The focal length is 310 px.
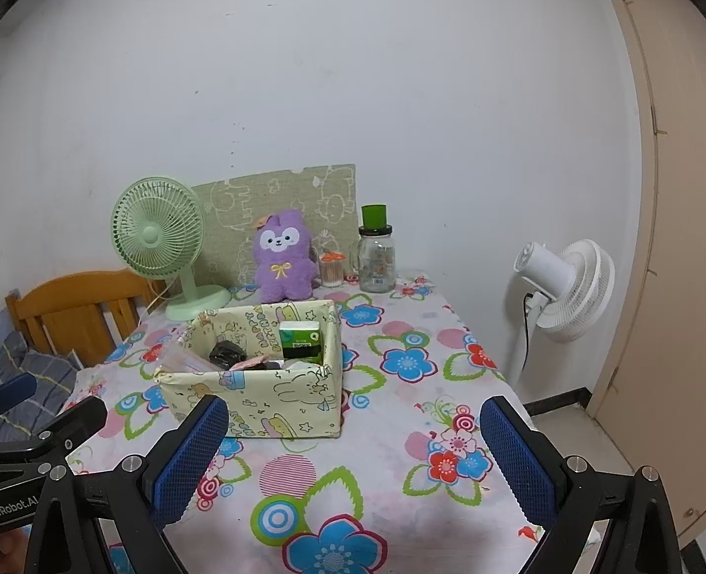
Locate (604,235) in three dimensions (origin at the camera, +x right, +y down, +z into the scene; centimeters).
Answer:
(89.3, -20.6, 80.0)

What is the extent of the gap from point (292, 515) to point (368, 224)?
54.0cm

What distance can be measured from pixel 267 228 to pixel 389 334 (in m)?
0.382

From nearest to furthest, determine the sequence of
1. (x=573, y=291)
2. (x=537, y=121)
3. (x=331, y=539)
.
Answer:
(x=331, y=539), (x=573, y=291), (x=537, y=121)

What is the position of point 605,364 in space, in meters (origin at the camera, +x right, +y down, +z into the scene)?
(1.092, 0.308, 0.947)

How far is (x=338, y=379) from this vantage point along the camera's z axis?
12.61 inches

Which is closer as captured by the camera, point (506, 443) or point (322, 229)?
point (506, 443)

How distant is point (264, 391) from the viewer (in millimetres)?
271

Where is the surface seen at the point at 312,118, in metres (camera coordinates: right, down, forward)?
(-0.097, -0.410, 0.655)

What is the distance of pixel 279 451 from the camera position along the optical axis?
28.7 cm

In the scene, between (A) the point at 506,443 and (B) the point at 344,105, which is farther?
(B) the point at 344,105

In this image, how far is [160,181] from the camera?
18.80 inches

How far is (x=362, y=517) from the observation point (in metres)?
0.210

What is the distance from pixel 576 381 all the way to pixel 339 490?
130.9 centimetres

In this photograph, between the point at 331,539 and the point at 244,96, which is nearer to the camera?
the point at 331,539

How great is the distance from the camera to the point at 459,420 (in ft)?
1.016

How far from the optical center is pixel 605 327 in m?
0.940

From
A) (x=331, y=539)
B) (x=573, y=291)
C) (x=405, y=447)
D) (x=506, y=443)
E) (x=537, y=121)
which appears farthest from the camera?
(x=537, y=121)

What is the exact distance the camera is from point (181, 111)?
60.4 cm

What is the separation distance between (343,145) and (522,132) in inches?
19.93

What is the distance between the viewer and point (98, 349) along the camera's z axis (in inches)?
30.83

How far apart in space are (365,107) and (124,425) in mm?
799

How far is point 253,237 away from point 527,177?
2.546 ft
